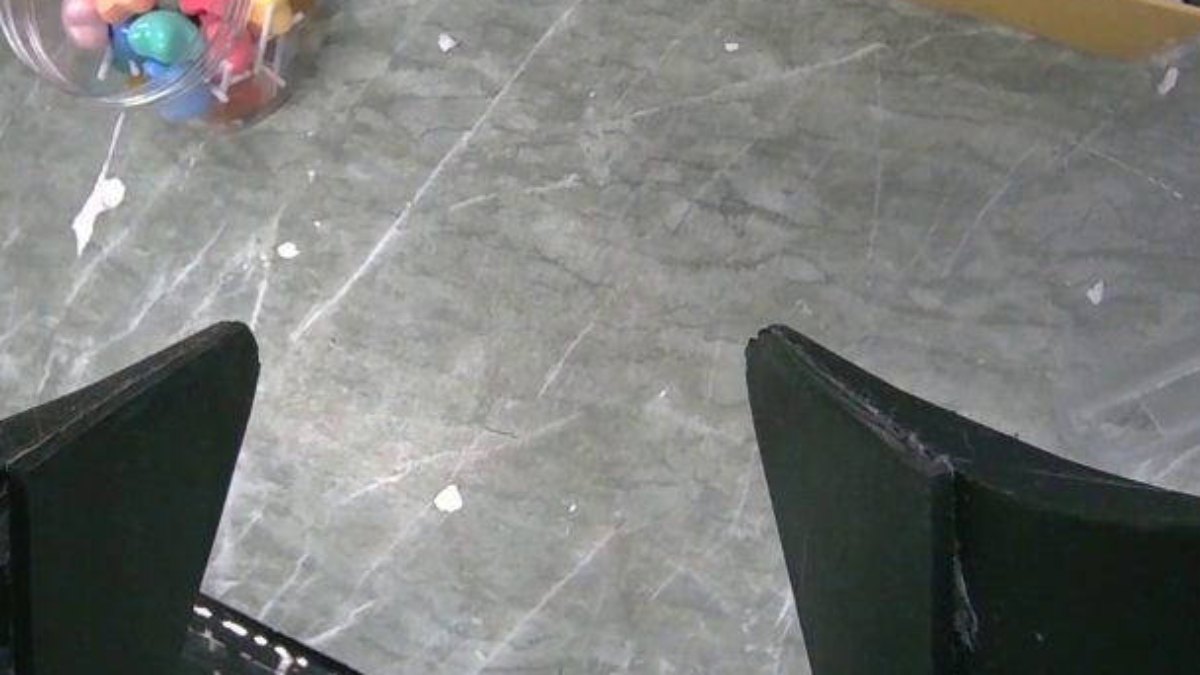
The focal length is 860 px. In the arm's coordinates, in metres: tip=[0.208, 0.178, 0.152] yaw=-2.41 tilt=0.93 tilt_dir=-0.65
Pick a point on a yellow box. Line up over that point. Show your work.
Yellow box: pixel (1118, 22)
Going straight down, the gripper lands at: (619, 304)
Offset right in the image ≈ 0.140 m
Offset up in the image ≈ 0.080 m
Image right, in the arm's axes = (cos(yaw), sin(yaw)) = (cos(-2.41), sin(-2.41)) = (-0.744, -0.668)
Image up, in the arm's axes = (-sin(yaw), cos(yaw)) = (0.668, -0.744)
Move = offset right · image right + offset up · image up = 0.140 · (-0.744, -0.668) + 0.080 · (0.668, -0.744) = (-0.051, -0.153) m
New position = tip + move = (0.208, 0.178) + (-0.051, -0.153) = (0.157, 0.025) m
Distance to move = √((-0.051)² + (-0.153)²) = 0.161 m
Lined up already (within 0.02 m)? 0.161 ≥ 0.02, so no
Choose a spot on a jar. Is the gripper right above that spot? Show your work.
Jar: pixel (149, 10)
Going straight down, the gripper lands at: (619, 304)
Offset right in the image ≈ -0.152 m
Offset up in the image ≈ 0.097 m
Image right, in the arm's axes = (cos(yaw), sin(yaw)) = (cos(-2.41), sin(-2.41)) = (-0.744, -0.668)
Image up, in the arm's axes = (-sin(yaw), cos(yaw)) = (0.668, -0.744)
Move = offset right · image right + offset up · image up = -0.152 · (-0.744, -0.668) + 0.097 · (0.668, -0.744) = (0.178, 0.029) m
New position = tip + move = (0.208, 0.178) + (0.178, 0.029) = (0.386, 0.207) m
Distance to move = √(0.178² + 0.029²) = 0.180 m
Lined up (within 0.02 m)? 0.180 ≥ 0.02, so no
